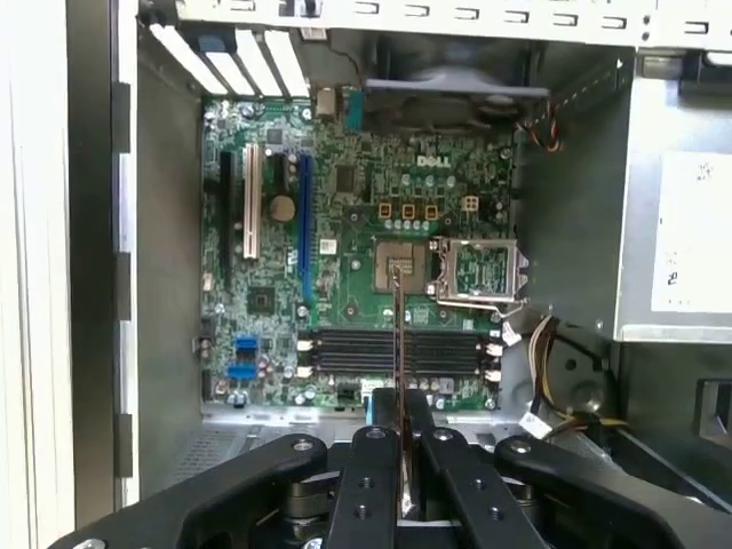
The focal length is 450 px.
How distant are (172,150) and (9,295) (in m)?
0.202

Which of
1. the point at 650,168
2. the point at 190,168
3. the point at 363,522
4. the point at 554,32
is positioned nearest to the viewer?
the point at 363,522

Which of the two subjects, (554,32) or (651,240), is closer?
(554,32)

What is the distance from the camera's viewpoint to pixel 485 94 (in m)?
0.219

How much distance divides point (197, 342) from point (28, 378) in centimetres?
15.5

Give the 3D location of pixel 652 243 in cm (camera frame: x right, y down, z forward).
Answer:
(14.2, -1.8, 22.3)

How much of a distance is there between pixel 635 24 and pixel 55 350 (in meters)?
0.452

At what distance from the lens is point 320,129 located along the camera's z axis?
1.159 ft

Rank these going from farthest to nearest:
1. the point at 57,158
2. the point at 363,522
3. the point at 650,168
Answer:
the point at 57,158 > the point at 650,168 > the point at 363,522

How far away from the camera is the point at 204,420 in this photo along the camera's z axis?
1.258ft

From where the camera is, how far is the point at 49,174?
362mm

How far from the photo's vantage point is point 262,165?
0.352 m

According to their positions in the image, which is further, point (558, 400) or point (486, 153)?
point (558, 400)

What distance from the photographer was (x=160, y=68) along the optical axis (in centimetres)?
28.0

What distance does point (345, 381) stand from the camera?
371 millimetres

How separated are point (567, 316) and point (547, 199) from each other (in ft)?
0.284

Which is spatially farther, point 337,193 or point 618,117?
point 337,193

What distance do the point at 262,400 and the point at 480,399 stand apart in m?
0.181

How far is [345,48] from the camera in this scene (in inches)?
8.78

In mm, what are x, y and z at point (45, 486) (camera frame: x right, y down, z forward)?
(-275, 177, 382)

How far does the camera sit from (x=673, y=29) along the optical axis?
199 millimetres

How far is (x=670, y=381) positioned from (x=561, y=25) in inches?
10.04

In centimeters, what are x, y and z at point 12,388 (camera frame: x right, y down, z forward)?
(-29.8, 9.1, 37.5)
